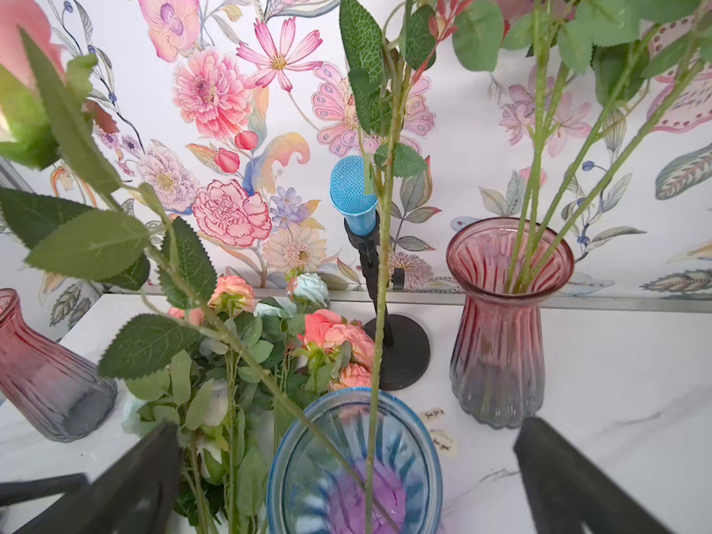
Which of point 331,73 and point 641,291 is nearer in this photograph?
point 331,73

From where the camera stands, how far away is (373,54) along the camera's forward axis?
0.194 metres

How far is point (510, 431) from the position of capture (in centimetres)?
40.3

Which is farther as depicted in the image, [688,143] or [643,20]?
[688,143]

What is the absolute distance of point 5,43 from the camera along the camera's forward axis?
12.3 centimetres

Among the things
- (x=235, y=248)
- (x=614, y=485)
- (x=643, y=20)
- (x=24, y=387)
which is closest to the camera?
(x=614, y=485)

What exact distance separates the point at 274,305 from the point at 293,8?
13.92 inches

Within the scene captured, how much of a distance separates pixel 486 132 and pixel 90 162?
1.281 feet

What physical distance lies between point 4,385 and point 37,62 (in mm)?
519

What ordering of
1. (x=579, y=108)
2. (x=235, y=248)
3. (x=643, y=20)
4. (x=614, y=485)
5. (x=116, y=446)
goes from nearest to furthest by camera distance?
(x=614, y=485)
(x=643, y=20)
(x=579, y=108)
(x=116, y=446)
(x=235, y=248)

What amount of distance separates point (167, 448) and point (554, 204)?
0.310 metres

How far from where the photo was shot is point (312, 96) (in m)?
0.418

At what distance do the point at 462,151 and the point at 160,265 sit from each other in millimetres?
367

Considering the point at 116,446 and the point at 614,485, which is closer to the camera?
the point at 614,485

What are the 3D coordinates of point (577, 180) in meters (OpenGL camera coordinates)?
(0.267, 0.099, -0.418)

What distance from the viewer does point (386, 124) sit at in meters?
0.202

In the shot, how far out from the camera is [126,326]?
0.146 m

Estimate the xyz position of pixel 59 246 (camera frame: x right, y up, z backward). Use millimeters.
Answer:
(-105, 7, -118)

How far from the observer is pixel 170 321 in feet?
0.546

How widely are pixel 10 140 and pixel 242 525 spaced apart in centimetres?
38.4

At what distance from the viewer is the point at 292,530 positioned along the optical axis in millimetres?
192

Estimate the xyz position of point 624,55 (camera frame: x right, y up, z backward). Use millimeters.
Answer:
(195, 143, -247)

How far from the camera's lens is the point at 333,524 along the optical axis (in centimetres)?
22.4
